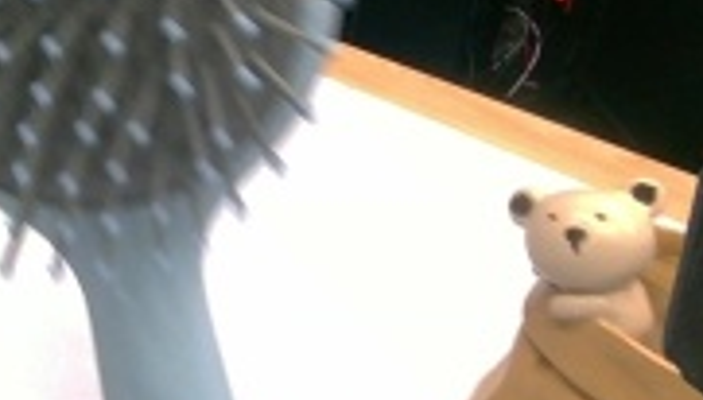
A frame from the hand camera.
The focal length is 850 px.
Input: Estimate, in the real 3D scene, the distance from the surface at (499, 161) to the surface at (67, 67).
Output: 35.9 cm
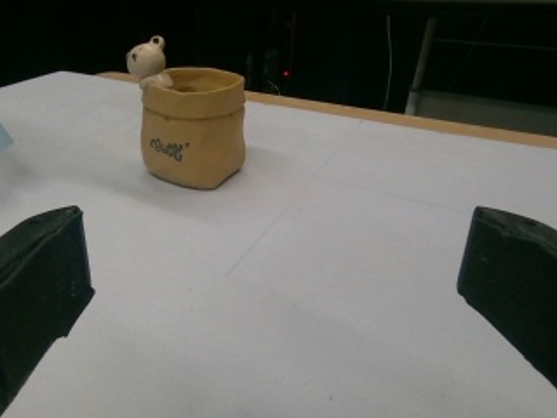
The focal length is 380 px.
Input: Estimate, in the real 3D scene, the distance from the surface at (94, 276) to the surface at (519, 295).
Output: 20.1 cm
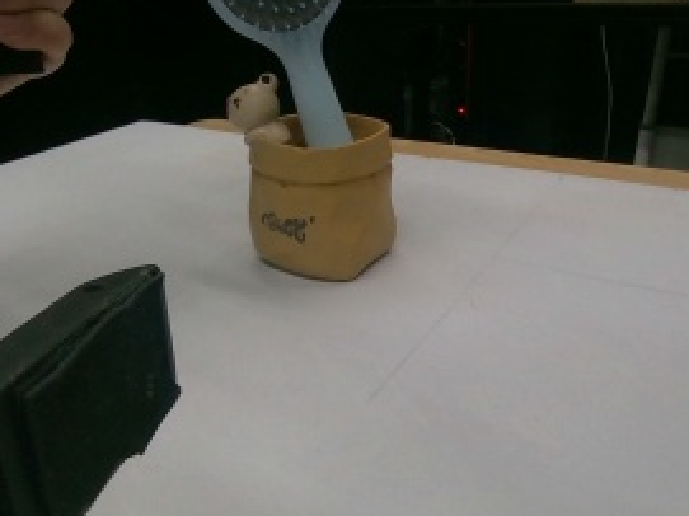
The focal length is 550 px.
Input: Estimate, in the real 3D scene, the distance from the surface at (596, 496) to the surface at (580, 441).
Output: 2.4 cm
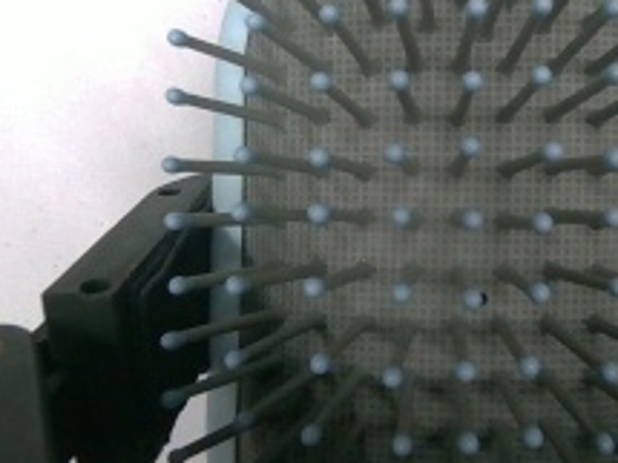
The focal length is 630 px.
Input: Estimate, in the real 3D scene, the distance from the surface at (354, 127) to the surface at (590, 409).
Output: 4.6 cm
